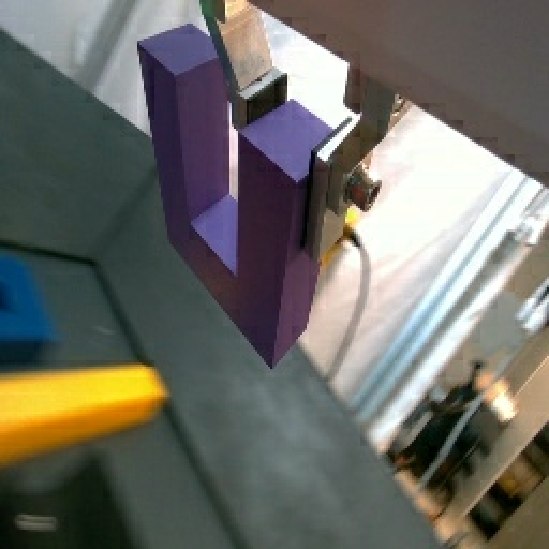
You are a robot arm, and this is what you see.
Give me the range from the camera to the spot at <269, 249>.
A) 5.6 inches B) 10.4 inches
=> A) 5.6 inches
Which of these two is further from the camera: the spot at <185, 427>, the spot at <46, 483>?
A) the spot at <185, 427> B) the spot at <46, 483>
=> A) the spot at <185, 427>
What is the depth value of the spot at <106, 367>?
A) 30.2 inches B) 9.6 inches C) 17.0 inches D) 5.4 inches
=> C) 17.0 inches
Between the spot at <219, 292> and the spot at <157, 228>, how much farther out is the latter?
A) 16.0 inches B) 32.9 inches C) 67.9 inches D) 7.7 inches
=> A) 16.0 inches
Estimate the camera's range to the spot at <189, 297>.
A) 21.6 inches B) 33.8 inches C) 13.8 inches
=> A) 21.6 inches
I'd like to know the distance between the spot at <189, 297> and the spot at <106, 367>.
A) 9.8 inches B) 6.1 inches
=> B) 6.1 inches
